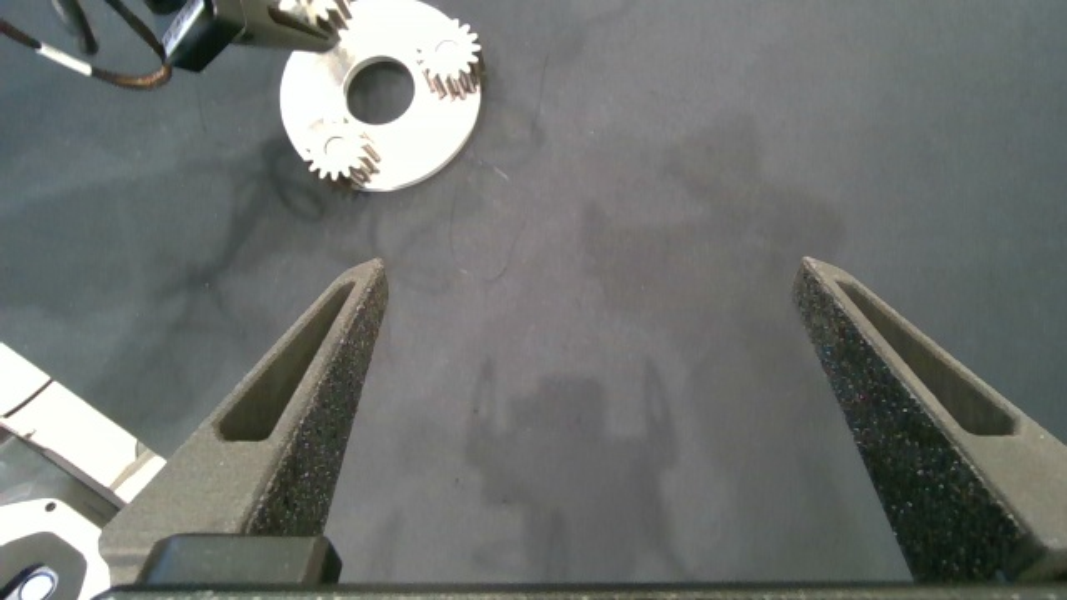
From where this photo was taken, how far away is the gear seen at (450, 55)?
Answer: 0.355m.
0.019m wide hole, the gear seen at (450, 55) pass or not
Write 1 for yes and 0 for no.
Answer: 0
